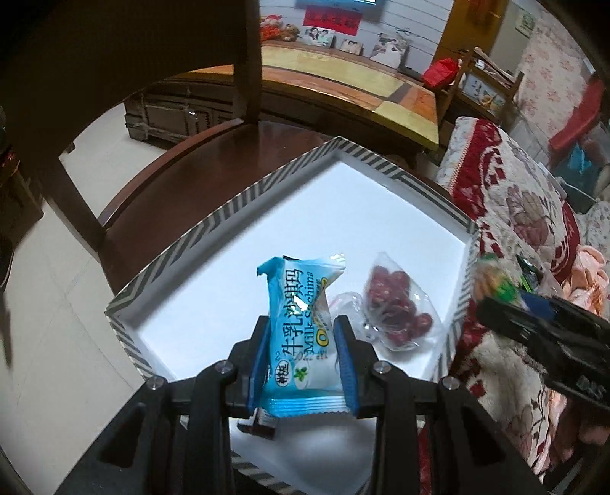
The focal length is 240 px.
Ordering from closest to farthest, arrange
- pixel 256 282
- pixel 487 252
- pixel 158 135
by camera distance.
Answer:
pixel 256 282, pixel 487 252, pixel 158 135

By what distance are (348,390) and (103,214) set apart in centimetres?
31.2

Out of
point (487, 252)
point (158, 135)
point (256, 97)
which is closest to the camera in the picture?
point (487, 252)

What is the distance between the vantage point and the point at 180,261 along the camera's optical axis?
0.177m

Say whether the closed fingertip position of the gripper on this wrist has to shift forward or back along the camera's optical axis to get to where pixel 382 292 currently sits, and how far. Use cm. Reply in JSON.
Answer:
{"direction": "forward", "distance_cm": 3.1}

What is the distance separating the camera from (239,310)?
0.179m

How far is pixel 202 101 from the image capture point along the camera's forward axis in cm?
61.8

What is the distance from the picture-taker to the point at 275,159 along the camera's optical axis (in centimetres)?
29.8

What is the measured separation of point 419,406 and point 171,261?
0.186 m

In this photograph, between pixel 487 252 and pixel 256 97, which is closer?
pixel 487 252

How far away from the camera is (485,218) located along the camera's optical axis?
325 mm

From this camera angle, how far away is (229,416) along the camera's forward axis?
64mm

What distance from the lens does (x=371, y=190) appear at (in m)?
0.280

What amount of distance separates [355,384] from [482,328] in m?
0.242

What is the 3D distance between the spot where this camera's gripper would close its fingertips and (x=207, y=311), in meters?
0.087

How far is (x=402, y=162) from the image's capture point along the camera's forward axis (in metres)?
0.499

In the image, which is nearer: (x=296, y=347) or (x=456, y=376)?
(x=296, y=347)

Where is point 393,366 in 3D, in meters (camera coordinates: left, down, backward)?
(-0.034, 0.039, -0.076)

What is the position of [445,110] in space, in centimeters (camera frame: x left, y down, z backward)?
(-83.8, -88.4, -95.6)

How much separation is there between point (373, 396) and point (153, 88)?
1175mm

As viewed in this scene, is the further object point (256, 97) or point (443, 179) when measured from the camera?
point (443, 179)

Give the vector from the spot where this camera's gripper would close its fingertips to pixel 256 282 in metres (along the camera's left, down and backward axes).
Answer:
(0.038, -0.018, -0.063)

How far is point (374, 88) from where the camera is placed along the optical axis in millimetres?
549

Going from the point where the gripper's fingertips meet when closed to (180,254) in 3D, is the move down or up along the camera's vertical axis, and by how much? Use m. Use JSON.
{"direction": "up", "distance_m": 0.041}

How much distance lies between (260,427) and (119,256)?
0.688ft

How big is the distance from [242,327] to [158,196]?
19.3cm

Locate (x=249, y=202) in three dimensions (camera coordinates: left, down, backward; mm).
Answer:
(50, -57, -214)
